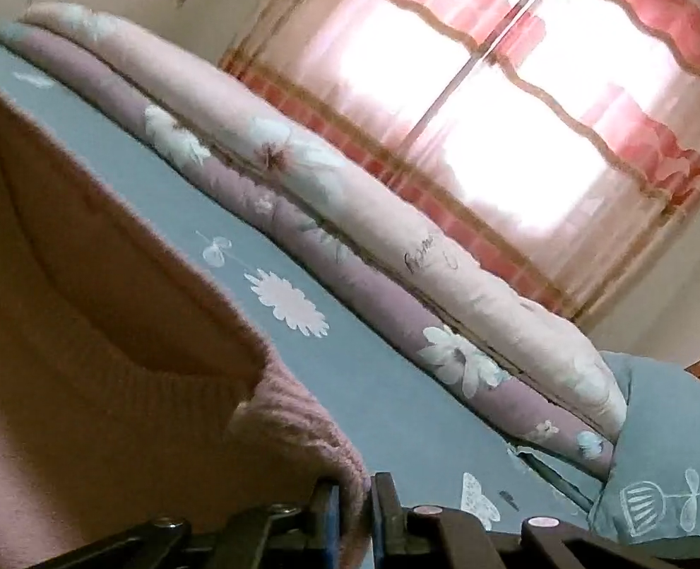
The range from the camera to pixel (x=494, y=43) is 2.20 m.
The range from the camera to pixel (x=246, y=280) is 0.76 m.
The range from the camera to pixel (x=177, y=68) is 1.05 m.
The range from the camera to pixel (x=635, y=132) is 2.09 m.
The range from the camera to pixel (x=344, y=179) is 0.98 m.
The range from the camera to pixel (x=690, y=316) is 1.91 m.
